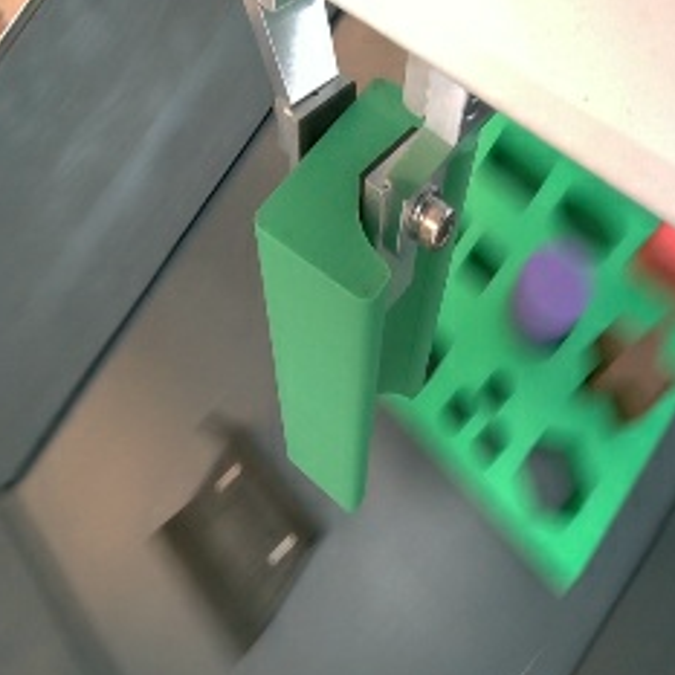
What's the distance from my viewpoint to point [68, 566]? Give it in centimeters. It's about 47 centimeters away.
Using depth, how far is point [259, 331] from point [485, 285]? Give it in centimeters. 23 centimeters
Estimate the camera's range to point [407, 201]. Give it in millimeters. 108 millimeters or so.
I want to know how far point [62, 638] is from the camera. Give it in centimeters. About 44 centimeters from the camera.
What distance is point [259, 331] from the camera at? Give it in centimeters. Depth: 48 centimeters.
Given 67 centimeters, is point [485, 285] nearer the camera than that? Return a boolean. true
